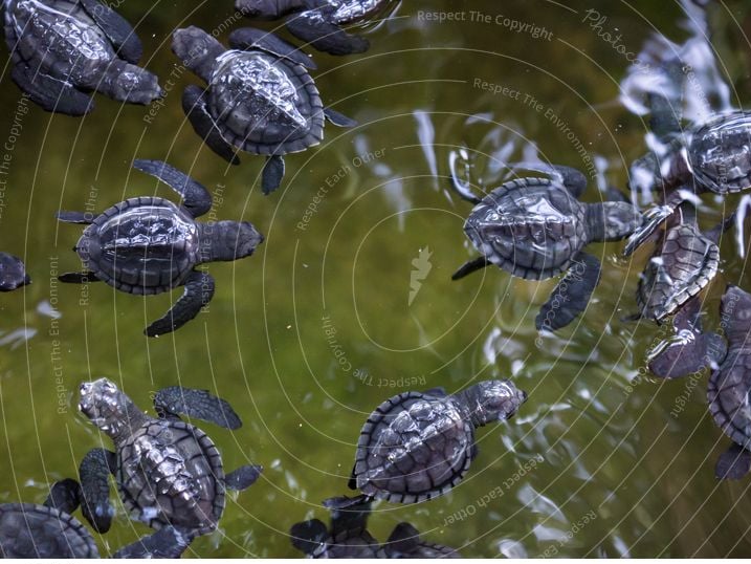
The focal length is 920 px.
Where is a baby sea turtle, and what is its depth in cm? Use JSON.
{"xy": [159, 246], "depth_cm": 32.3}
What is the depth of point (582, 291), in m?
0.346
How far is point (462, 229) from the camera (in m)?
0.343
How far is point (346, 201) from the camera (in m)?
0.344
